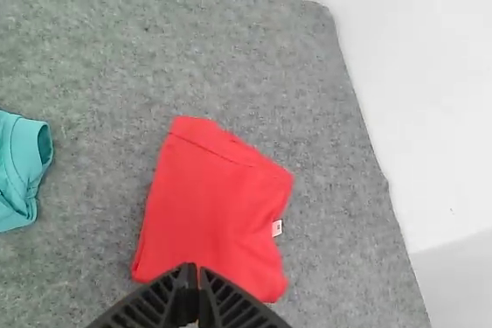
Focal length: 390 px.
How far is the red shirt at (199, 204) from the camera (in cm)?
36.4
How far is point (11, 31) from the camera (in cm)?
36.9
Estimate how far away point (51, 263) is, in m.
0.316
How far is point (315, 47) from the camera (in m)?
0.570
